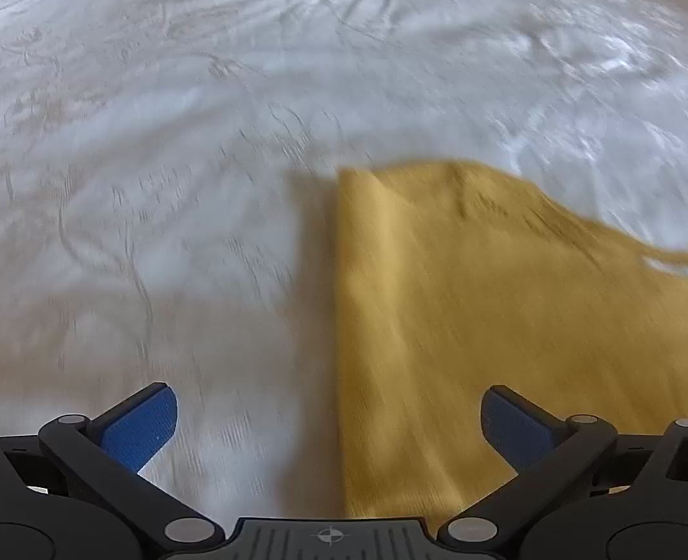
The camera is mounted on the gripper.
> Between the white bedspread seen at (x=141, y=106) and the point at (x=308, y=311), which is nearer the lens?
the point at (x=308, y=311)
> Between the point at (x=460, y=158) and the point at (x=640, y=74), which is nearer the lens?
the point at (x=460, y=158)
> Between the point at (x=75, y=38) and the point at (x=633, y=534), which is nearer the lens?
the point at (x=633, y=534)
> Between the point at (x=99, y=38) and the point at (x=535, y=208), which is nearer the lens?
the point at (x=535, y=208)
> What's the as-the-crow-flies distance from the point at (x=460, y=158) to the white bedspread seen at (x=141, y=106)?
around 7.3 inches
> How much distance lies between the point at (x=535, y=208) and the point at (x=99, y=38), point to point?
around 12.9 inches
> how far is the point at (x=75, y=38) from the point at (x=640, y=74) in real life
around 19.7 inches
